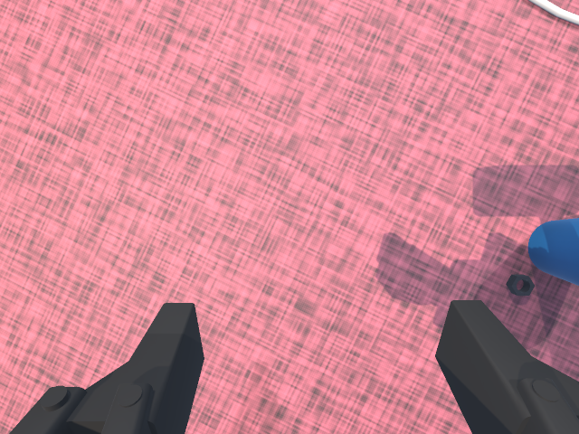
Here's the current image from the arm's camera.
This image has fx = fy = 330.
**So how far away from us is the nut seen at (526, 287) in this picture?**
It's roughly 27.6 cm from the lens.

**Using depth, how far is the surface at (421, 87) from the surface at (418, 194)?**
Straight line: 9.2 cm.

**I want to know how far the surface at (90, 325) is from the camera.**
That's 30.3 cm.

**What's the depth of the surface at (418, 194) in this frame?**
Maybe 28.5 cm.

